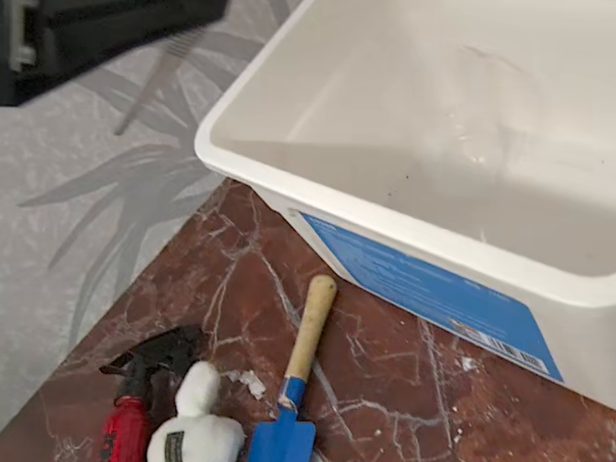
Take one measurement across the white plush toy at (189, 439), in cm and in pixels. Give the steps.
True size ~ 6.5 cm
Opposite edges: (153, 435), (240, 446)
Size in pixels = sqrt((240 - 153)**2 + (446 - 435)**2) = 88 px
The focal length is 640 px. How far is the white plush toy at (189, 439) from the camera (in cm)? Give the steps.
Depth = focal length * true size / size in pixels = 640 * 6.5 / 88 = 47.3 cm
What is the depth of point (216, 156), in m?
0.421
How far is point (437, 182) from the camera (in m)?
0.563
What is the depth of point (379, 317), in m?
0.513
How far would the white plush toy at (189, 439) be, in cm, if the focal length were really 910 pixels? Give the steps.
Depth = focal length * true size / size in pixels = 910 * 6.5 / 88 = 67.2 cm
